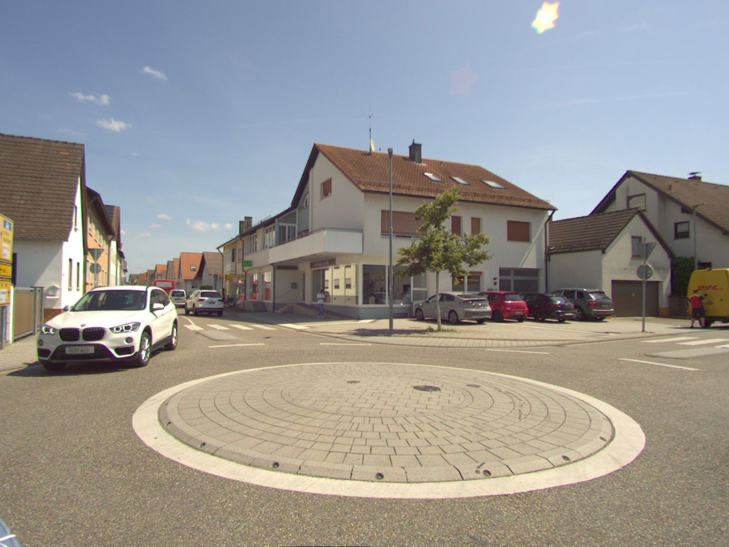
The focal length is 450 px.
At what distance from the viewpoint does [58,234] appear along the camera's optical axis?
16.7m

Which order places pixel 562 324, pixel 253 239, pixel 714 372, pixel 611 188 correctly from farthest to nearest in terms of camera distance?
pixel 253 239 > pixel 611 188 > pixel 562 324 > pixel 714 372

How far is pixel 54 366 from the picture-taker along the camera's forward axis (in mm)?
8445

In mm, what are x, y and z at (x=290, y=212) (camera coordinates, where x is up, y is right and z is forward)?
(4470, -5627, 33973)

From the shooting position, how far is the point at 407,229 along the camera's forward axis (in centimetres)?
2559

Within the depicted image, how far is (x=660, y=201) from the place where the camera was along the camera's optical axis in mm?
32861

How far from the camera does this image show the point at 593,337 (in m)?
16.5

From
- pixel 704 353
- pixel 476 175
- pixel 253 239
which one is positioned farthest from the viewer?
pixel 253 239

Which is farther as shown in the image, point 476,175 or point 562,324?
point 476,175

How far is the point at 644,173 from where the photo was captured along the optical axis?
116 ft

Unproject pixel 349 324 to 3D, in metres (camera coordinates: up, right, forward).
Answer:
(-2.35, -0.76, 21.55)

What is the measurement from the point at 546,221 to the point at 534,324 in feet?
33.2

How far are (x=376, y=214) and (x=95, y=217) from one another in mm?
19829

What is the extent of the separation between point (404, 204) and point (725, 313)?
1507 centimetres

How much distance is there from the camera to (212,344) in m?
12.6

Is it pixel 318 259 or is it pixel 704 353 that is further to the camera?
pixel 318 259

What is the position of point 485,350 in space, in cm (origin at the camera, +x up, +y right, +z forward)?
(-198, 315, 1225)

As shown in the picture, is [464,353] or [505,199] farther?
[505,199]

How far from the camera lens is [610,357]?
1066cm

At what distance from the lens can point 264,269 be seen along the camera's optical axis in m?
35.9

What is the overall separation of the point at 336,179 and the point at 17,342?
1865 centimetres

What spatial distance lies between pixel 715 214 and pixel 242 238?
35.2m

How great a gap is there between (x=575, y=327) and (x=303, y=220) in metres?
19.3
